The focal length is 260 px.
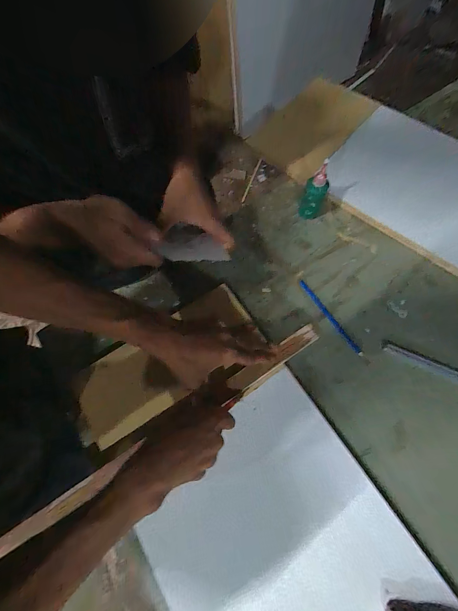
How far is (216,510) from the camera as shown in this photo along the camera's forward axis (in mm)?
367

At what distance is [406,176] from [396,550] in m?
0.647

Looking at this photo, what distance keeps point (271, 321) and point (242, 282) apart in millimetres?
92

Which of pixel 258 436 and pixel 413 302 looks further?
pixel 413 302

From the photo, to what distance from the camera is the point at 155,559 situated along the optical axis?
0.347 metres

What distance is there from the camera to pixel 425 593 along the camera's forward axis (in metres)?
0.318

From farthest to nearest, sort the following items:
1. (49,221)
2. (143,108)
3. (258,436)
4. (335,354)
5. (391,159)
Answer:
(391,159), (335,354), (258,436), (49,221), (143,108)

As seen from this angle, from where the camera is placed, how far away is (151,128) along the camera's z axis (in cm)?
30.6

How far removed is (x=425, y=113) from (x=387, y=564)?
89.3 cm

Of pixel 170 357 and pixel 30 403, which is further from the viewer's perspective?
pixel 30 403

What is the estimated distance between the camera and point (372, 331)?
45.1 centimetres

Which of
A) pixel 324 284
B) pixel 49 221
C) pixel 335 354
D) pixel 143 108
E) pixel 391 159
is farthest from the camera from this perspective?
pixel 391 159

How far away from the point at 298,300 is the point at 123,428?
1.172 feet

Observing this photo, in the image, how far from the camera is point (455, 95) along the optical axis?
24.68 inches

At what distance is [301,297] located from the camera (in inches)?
18.97

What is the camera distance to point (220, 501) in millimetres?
371

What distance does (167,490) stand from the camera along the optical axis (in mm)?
273

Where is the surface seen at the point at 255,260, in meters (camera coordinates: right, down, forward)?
(0.052, -0.088, 0.508)

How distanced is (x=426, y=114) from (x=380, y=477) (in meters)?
0.800

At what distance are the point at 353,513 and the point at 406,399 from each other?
18.1 cm

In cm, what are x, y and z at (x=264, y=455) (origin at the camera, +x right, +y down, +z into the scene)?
(5.2, 21.8, 38.1)

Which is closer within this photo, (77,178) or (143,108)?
(143,108)

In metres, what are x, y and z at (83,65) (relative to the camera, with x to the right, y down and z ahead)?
(-0.117, -0.194, 0.212)
